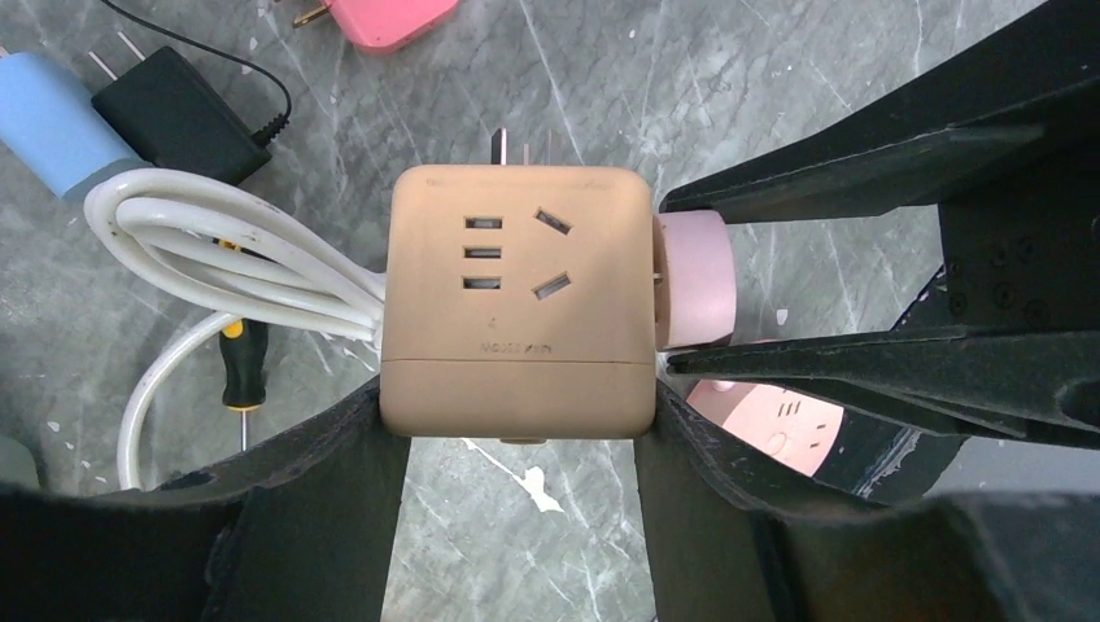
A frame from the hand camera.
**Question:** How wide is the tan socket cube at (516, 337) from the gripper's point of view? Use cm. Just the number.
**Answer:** 5.4

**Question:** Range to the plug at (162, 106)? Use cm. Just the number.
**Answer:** 20.7

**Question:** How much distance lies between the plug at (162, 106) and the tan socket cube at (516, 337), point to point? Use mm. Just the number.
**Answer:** 188

